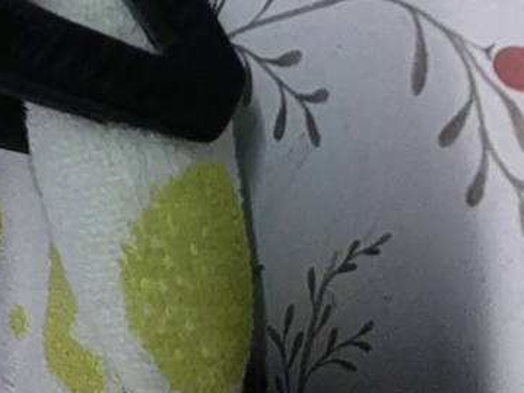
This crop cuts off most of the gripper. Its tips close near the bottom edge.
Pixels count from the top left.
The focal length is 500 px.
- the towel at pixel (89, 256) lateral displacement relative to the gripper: 1.6 cm left
